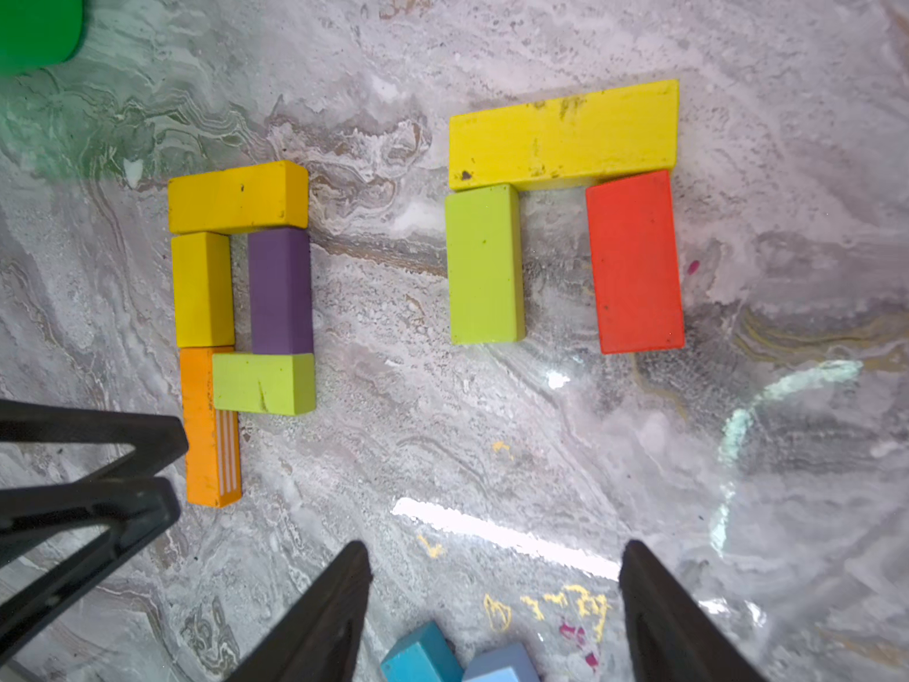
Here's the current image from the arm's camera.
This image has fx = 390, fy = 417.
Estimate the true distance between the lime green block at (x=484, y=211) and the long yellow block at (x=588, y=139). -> Approximately 47 mm
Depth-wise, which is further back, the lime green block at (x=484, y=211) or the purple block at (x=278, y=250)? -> The purple block
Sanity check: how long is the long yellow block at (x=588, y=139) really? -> Approximately 87 mm
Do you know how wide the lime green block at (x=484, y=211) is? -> Approximately 31 mm
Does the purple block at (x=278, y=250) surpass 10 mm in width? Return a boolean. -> True
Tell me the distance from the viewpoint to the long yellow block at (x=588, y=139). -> Approximately 147 mm
